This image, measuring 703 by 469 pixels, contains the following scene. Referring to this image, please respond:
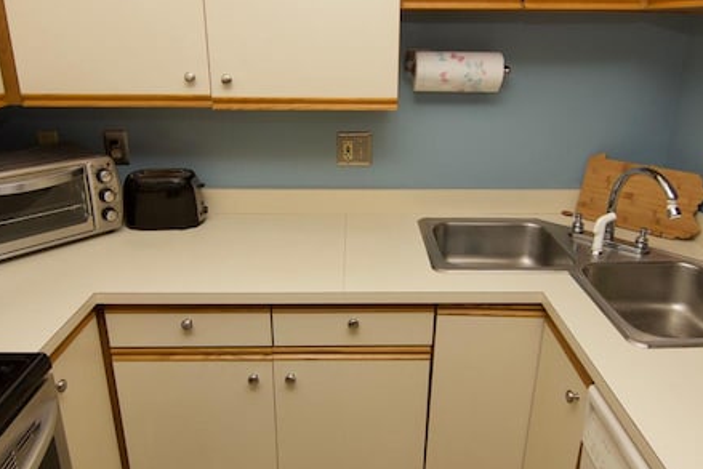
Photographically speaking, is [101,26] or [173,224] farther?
[173,224]

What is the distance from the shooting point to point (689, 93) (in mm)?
1776

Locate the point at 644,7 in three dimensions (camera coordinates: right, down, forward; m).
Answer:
(0.77, -0.60, 1.45)

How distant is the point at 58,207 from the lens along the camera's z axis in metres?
1.64

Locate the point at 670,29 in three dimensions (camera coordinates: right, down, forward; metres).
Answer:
(1.03, -0.66, 1.77)

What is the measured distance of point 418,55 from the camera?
167cm

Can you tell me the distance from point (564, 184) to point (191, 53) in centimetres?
128

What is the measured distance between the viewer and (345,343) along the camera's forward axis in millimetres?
1516

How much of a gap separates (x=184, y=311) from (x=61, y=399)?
1.07 feet

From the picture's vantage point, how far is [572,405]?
126 centimetres

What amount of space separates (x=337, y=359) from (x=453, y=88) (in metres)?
0.86

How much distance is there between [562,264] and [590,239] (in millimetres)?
151

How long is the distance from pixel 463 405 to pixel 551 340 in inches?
12.9

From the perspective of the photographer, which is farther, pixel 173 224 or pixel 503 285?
pixel 173 224

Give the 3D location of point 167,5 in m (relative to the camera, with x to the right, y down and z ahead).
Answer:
(-0.47, -0.59, 1.46)

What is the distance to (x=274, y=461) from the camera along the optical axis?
167cm

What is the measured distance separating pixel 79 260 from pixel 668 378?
1460 millimetres

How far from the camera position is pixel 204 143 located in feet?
6.27

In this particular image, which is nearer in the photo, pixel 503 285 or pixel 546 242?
pixel 503 285

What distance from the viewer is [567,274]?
4.91ft

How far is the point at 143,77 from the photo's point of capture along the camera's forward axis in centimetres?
152
